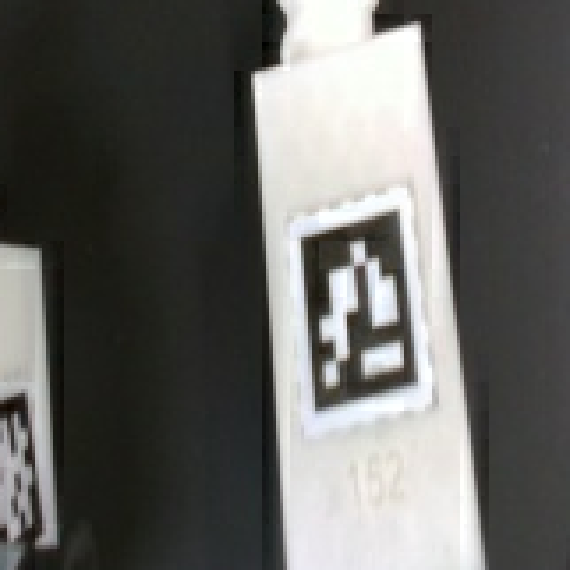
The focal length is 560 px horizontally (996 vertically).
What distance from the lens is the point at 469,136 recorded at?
0.147 meters

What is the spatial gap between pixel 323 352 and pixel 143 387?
0.060 m

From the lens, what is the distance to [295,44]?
126 mm

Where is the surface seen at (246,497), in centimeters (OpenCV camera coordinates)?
(-1.0, 3.0, 13.9)

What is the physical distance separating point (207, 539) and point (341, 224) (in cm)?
5.9

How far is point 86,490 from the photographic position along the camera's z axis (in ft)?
0.474

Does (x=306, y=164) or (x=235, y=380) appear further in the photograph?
(x=235, y=380)

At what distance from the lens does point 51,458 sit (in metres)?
0.145

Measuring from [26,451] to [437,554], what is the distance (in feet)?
0.312

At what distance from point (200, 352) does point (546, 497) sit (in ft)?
0.287

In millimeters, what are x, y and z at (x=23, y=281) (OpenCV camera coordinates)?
(-66, 0, 143)

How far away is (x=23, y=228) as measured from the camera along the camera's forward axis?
0.158 m

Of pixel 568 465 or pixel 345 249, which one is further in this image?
pixel 568 465

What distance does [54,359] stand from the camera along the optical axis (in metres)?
0.151

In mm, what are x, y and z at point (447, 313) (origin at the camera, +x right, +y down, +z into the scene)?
(31, 3, 107)

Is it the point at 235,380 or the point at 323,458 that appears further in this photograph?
the point at 235,380

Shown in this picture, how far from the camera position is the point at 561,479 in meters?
0.132

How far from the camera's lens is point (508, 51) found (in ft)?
0.488

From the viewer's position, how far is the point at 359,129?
114 mm

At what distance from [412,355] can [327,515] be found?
2.3 cm
